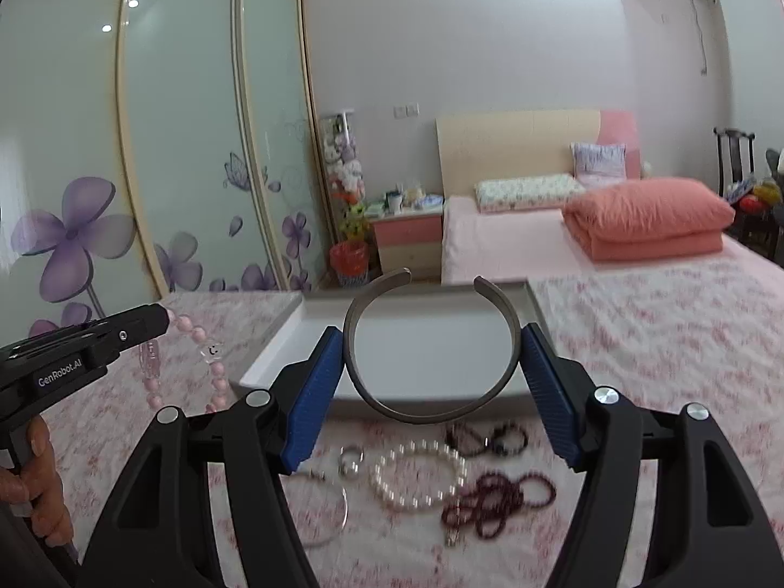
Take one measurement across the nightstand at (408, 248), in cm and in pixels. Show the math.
Physical span ≈ 43.5 cm
Opposite edges: (404, 210), (412, 274)
Span in the image = √((412 − 404)² + (274 − 210)²) = 64 px
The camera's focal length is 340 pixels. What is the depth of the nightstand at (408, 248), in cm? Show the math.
Depth = focal length × physical span ÷ span in the image = 340 × 43.5 ÷ 64 = 231.1 cm
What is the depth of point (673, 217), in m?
1.043
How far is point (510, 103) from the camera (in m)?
2.167
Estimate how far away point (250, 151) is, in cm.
148.5
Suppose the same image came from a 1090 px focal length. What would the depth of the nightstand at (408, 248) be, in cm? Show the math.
Depth = focal length × physical span ÷ span in the image = 1090 × 43.5 ÷ 64 = 740.9 cm
